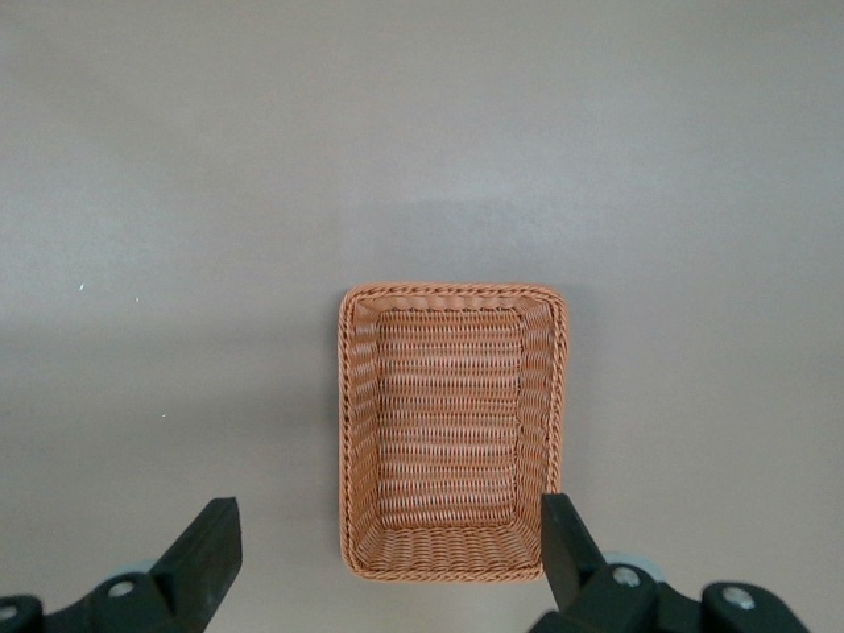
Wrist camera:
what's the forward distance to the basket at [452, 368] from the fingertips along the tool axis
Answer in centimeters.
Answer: Approximately 43.8 centimeters.
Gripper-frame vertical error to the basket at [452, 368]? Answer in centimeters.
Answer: Shift 5.0 centimeters down.
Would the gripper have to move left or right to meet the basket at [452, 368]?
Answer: Right, judging by the image.
